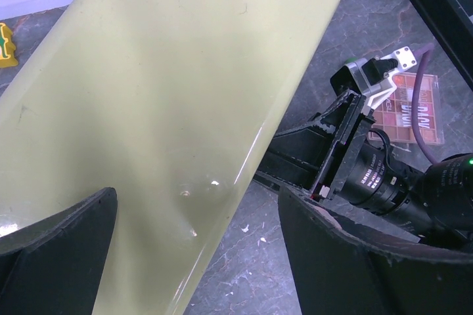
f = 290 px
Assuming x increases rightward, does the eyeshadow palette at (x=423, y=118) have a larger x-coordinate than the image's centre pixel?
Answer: yes
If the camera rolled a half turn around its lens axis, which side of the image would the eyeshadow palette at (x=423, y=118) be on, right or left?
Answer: left
